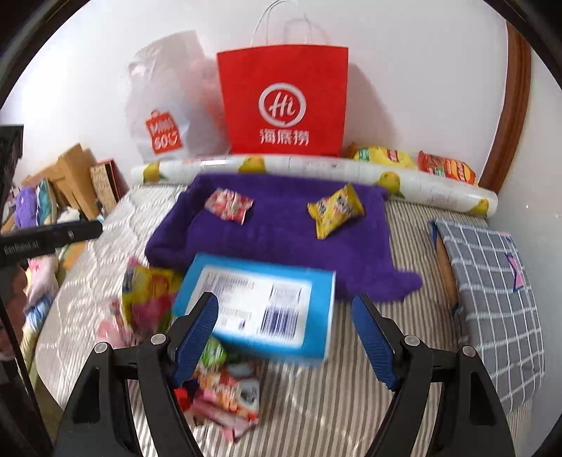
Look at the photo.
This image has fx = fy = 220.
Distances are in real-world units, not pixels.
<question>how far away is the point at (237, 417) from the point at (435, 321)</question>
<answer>258 mm.</answer>
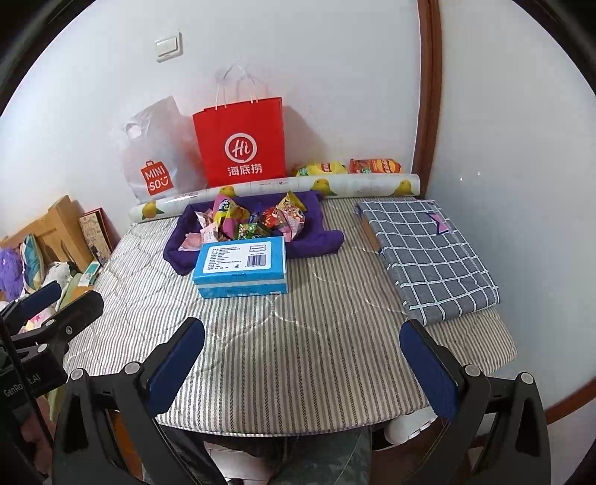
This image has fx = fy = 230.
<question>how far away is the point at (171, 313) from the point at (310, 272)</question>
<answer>269 mm.</answer>
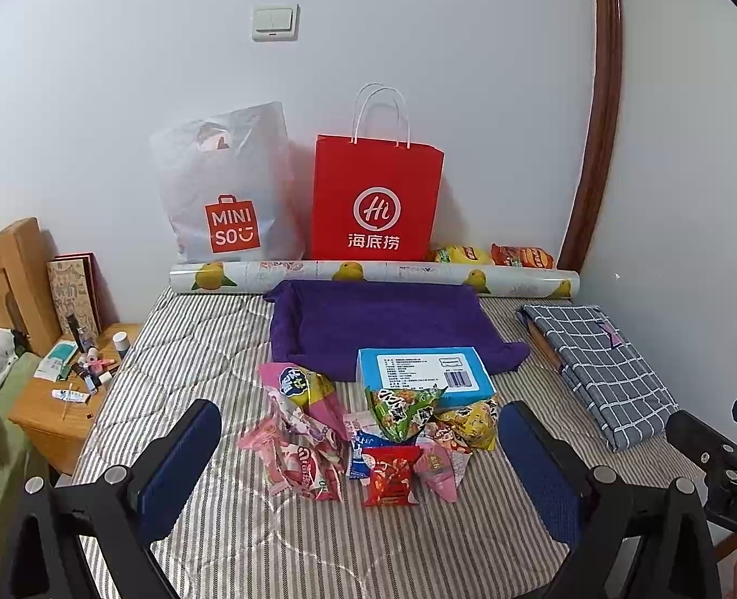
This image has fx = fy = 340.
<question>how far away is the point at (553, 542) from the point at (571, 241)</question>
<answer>787 mm.</answer>
